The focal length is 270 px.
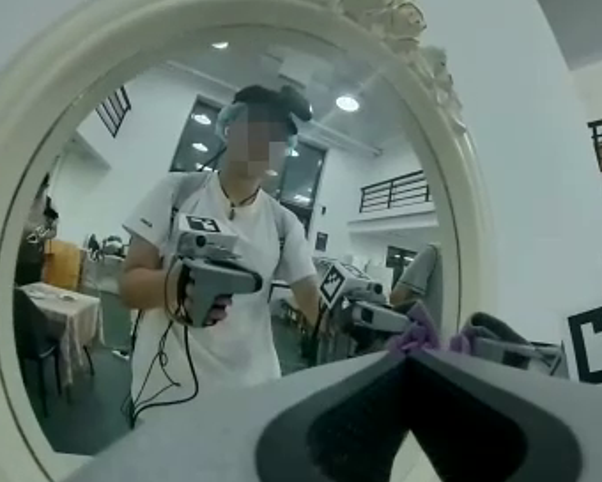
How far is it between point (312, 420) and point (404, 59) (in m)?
0.31

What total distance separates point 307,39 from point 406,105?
13.4 cm

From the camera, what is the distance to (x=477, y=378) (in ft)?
0.23

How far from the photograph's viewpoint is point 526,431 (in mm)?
41

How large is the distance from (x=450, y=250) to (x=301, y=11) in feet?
1.06

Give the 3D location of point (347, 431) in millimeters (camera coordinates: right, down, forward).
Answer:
(11, 59, 74)

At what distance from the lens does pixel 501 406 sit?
0.05 m

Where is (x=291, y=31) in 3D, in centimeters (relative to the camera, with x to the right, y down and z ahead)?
(-2.3, -19.9, 22.5)

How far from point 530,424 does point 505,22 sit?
0.77m

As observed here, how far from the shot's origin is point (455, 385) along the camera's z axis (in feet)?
0.23

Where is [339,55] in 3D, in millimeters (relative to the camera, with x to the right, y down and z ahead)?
(29, -199, 254)

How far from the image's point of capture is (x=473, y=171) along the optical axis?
0.27 metres

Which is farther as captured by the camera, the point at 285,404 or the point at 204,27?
the point at 204,27

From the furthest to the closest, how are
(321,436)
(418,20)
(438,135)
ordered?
(438,135)
(418,20)
(321,436)

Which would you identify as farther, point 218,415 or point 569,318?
point 569,318

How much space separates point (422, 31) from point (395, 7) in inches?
1.52

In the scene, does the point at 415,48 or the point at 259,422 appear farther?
the point at 415,48

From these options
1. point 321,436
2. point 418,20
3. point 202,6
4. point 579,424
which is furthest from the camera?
point 418,20

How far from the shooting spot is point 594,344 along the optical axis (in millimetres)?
101

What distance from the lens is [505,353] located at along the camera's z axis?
0.19 metres

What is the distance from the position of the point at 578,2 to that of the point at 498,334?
505.7 centimetres

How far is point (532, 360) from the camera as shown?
0.516 ft

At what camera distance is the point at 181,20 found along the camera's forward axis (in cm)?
17.8
